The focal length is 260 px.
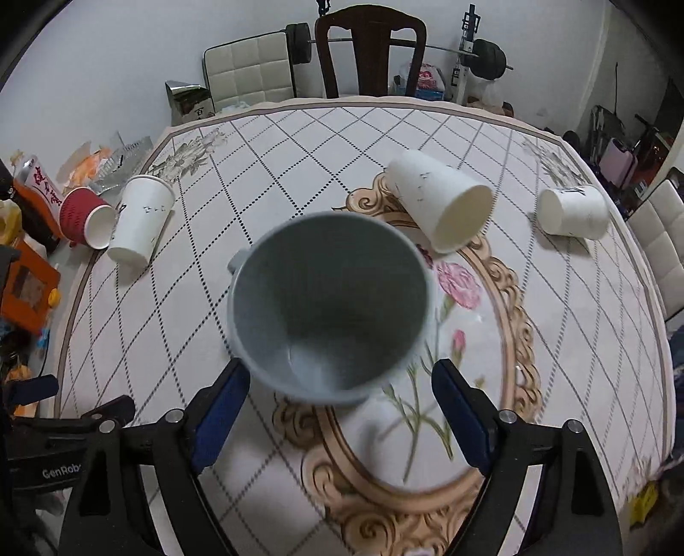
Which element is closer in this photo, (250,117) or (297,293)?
(297,293)

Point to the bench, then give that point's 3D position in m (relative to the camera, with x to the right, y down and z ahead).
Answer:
(299, 141), at (-0.048, -0.175, 0.273)

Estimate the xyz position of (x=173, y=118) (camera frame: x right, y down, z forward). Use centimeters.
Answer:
(-62.2, -64.1, 67.6)

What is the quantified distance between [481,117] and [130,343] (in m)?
0.571

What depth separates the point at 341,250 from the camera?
125mm

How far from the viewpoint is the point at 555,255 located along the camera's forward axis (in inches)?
7.93

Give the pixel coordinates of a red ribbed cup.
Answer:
(86, 218)

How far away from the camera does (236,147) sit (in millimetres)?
275

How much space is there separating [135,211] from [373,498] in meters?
0.314

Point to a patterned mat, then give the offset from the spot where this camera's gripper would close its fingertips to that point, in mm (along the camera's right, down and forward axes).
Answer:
(555, 342), offset (180, 8, 32)

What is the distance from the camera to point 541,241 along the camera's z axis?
0.684 ft

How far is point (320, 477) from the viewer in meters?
0.127

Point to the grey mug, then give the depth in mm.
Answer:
[329,308], 152 mm

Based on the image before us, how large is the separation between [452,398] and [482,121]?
453mm

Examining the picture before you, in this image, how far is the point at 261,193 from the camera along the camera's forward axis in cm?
23.1

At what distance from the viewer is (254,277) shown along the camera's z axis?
113 mm

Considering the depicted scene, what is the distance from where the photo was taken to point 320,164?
0.823 feet

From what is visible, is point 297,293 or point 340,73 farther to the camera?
point 340,73

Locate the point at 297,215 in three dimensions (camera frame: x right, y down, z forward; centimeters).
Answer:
(-3.6, -6.4, 21.7)

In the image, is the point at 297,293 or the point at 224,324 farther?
the point at 224,324

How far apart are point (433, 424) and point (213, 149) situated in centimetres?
37.1
